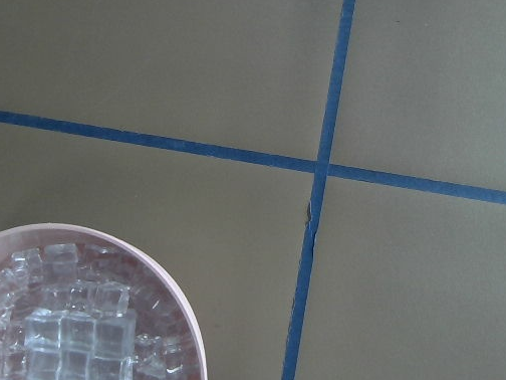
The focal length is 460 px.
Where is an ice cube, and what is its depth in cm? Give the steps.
Position in the image: (114, 331)
Opposite edges: (113, 357), (115, 317)
Apparent size = √((115 - 113)² + (357 - 317)²) = 40 px
Real size ≈ 2.7 cm
Depth = focal length · real size / apparent size = 460 · 2.7 / 40 = 31.1 cm
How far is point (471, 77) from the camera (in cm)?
38.4
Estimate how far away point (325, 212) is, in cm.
38.2
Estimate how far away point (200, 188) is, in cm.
38.9
